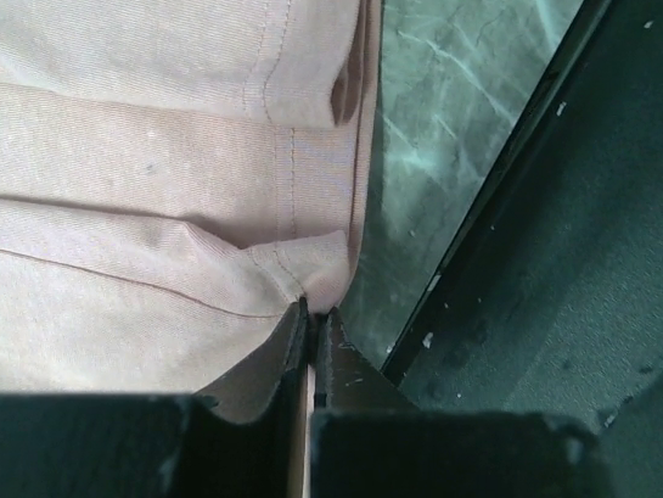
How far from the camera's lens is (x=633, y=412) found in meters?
0.143

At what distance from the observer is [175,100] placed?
0.491ft

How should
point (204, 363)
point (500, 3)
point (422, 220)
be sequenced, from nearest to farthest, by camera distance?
point (500, 3), point (422, 220), point (204, 363)

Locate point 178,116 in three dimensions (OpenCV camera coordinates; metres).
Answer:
(-0.049, -0.042, 0.153)

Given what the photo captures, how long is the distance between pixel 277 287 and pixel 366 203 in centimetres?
3.9

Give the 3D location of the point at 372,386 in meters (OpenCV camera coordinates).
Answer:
(0.007, 0.024, 0.084)

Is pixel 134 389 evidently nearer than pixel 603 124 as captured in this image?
No

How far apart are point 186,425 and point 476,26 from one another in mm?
129

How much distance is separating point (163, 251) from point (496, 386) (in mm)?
118

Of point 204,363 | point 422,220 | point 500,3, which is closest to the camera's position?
point 500,3

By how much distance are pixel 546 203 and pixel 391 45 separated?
0.063m

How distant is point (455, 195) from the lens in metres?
0.142

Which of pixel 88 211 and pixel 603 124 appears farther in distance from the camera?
pixel 88 211

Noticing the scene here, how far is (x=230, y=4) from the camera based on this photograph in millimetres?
139

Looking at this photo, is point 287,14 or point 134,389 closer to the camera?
point 287,14

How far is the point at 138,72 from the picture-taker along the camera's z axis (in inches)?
5.84

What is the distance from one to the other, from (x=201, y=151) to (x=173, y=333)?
6.5cm

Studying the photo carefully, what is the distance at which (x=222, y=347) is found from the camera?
0.545ft

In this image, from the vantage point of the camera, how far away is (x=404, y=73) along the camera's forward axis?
5.37 inches

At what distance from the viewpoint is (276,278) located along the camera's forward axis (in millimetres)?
153

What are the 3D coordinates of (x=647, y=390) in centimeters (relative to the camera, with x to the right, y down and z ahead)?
(9.6, 4.3, 14.0)

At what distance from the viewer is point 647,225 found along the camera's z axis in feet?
0.424

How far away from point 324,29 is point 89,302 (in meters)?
0.125
